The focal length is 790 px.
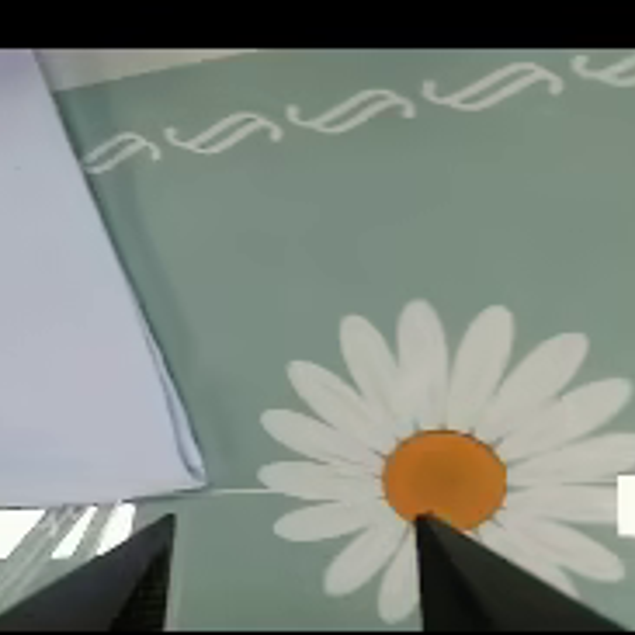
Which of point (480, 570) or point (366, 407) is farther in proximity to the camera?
point (366, 407)

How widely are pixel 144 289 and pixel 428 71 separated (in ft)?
0.348

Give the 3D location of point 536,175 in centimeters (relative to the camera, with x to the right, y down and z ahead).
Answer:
(5.6, -3.7, 21.2)

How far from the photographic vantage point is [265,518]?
270 millimetres

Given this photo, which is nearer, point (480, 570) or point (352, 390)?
point (480, 570)

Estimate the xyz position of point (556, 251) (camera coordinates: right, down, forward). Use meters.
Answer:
(0.064, -0.017, 0.218)

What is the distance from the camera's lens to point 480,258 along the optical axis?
22.3 centimetres

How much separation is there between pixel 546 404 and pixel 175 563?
146mm

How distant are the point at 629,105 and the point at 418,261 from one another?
6.4 cm

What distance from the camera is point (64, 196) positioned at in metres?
0.242

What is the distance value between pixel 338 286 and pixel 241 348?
0.038 meters

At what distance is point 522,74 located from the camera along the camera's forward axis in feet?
0.669

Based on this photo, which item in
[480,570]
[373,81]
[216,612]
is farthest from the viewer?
[216,612]

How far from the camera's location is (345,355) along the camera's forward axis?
0.242 meters

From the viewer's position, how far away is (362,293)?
234 mm

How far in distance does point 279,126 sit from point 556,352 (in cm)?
10.0

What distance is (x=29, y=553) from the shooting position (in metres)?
0.299

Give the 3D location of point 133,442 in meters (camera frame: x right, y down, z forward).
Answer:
(-0.063, 0.043, 0.270)

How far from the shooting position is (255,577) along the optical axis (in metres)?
0.279

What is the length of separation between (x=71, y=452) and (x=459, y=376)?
140mm

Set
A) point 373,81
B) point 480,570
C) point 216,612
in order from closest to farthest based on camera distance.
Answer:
1. point 480,570
2. point 373,81
3. point 216,612

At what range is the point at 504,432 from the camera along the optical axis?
23.9cm
